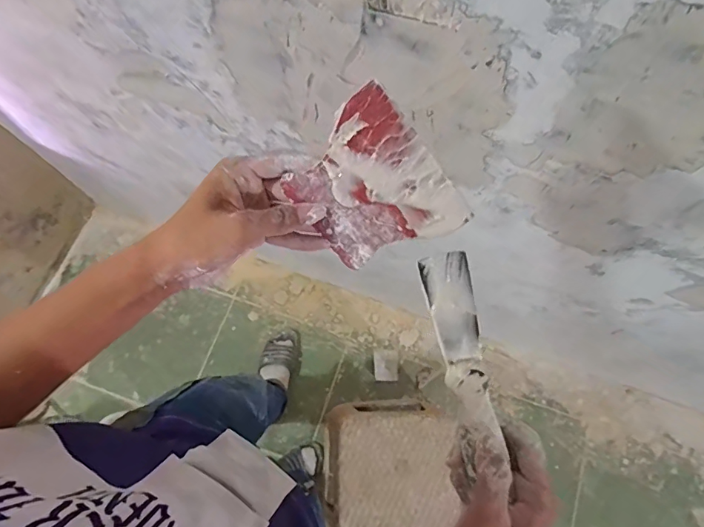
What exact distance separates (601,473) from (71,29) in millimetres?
1703

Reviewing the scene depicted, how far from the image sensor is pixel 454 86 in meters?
0.52

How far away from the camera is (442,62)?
496 mm

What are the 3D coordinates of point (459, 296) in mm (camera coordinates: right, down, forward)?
(80, 25, 340)

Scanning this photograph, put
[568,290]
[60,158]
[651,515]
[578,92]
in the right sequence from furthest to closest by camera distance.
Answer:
[651,515]
[60,158]
[568,290]
[578,92]

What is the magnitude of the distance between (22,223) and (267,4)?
1.16 meters

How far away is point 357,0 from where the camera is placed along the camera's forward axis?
17.94 inches

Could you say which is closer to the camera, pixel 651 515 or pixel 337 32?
pixel 337 32

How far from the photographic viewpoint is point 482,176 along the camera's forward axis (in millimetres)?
669

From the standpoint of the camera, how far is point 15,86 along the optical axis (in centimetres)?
89.4

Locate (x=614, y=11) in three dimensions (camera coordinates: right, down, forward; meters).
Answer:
(0.221, -0.212, 0.383)

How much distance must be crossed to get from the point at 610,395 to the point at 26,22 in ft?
5.66

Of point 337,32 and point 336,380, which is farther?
point 336,380

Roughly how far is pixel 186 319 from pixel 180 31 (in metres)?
1.06

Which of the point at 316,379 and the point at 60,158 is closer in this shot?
the point at 60,158

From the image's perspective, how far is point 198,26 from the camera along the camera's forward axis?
0.57m

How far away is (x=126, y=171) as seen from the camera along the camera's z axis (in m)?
1.28

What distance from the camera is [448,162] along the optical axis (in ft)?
2.13

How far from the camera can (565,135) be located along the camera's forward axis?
1.770ft

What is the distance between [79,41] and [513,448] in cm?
80.8

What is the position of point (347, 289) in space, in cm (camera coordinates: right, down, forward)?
(-1.6, 8.5, 151.6)

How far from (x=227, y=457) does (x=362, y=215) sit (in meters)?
0.37

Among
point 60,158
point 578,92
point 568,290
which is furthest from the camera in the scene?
point 60,158
